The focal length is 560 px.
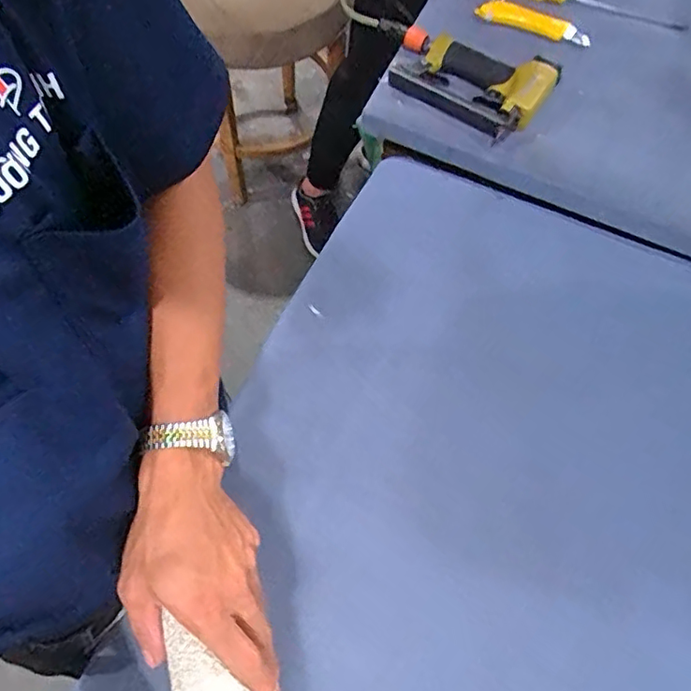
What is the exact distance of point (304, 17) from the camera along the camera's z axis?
1.296 meters

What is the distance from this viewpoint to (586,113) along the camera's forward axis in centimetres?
76.2

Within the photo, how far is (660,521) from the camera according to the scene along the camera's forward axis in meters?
0.563

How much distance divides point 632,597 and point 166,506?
0.463m

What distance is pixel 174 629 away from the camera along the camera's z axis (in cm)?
36.6

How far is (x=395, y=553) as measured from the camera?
563 millimetres

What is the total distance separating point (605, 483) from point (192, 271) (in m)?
0.461

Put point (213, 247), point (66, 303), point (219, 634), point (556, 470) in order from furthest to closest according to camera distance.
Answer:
point (556, 470)
point (213, 247)
point (219, 634)
point (66, 303)

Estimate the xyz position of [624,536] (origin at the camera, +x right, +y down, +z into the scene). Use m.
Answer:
(0.280, 0.192, 0.561)

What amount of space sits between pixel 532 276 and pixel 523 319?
0.229 feet

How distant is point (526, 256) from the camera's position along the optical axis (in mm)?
710

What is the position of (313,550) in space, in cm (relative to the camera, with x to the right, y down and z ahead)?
(-3.3, 21.1, 57.5)

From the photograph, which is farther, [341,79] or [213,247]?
[341,79]

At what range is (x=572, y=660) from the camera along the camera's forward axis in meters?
0.522

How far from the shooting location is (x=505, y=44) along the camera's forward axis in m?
0.800

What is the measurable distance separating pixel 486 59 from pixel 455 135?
0.415ft

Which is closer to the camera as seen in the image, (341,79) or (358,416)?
(358,416)

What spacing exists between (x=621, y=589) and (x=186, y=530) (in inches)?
17.17

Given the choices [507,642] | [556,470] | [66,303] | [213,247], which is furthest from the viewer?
[556,470]

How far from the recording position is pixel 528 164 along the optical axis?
746mm

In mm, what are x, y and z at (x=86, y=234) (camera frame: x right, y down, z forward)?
(-114, -49, 247)

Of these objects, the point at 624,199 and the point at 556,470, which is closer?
the point at 556,470

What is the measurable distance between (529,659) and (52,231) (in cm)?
53.2
